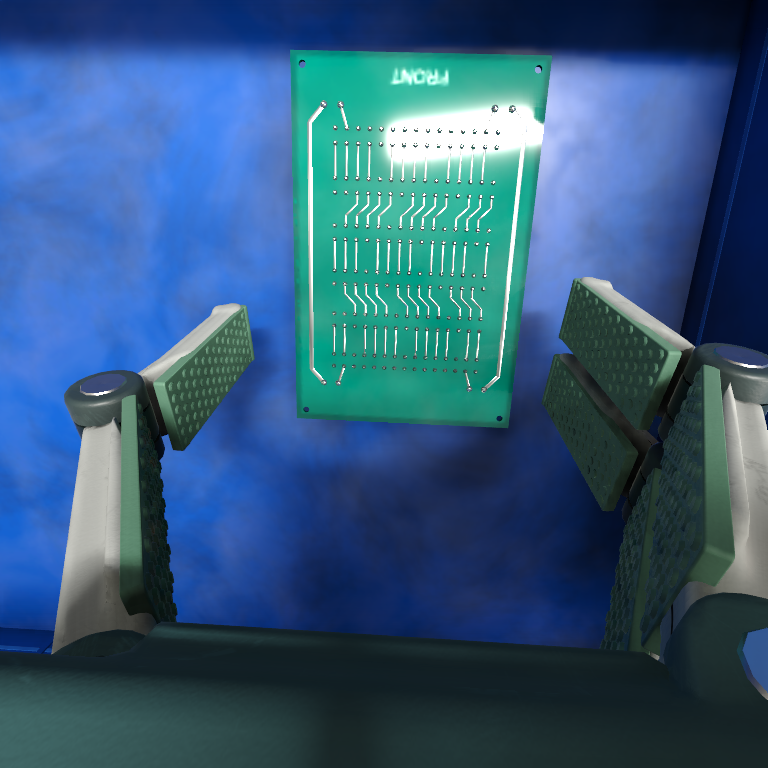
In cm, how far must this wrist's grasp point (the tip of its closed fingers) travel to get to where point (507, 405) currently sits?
7.1

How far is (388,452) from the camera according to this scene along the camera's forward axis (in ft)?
0.810

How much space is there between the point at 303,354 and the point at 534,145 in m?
0.142

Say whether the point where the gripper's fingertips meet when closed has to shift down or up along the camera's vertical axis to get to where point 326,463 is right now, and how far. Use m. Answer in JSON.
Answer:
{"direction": "down", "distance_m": 0.063}

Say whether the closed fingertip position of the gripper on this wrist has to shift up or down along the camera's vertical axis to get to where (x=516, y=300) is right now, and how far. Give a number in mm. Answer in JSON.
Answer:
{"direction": "up", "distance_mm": 25}

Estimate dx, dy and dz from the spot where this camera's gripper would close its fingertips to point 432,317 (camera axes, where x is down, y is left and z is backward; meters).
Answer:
(-0.018, -0.016, -0.026)

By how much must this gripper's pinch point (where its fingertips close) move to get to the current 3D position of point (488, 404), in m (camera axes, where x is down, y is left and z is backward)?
(0.025, -0.046, -0.036)

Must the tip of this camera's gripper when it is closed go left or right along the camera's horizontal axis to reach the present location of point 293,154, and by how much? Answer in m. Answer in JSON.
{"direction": "left", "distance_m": 0.048}

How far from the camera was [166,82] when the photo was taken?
0.202 m

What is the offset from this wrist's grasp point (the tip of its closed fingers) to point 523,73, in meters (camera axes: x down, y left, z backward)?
(-0.116, -0.051, 0.001)

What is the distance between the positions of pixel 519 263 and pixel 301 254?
103mm

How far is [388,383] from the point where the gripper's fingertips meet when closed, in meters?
0.039

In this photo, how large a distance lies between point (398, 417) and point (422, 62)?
0.159 meters

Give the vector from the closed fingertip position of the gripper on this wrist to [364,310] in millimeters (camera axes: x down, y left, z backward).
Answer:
(-21, 17, -27)

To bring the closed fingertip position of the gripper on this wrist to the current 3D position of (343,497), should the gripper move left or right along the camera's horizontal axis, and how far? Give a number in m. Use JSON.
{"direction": "left", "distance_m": 0.032}

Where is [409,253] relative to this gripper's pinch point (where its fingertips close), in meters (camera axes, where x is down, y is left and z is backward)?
(-0.047, -0.004, -0.019)

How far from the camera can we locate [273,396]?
0.790ft

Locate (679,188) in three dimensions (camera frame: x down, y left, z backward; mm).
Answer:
(-97, -147, -205)

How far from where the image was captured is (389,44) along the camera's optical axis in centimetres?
19.5

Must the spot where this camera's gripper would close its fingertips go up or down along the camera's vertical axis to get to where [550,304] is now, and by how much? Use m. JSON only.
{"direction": "up", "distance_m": 0.028}
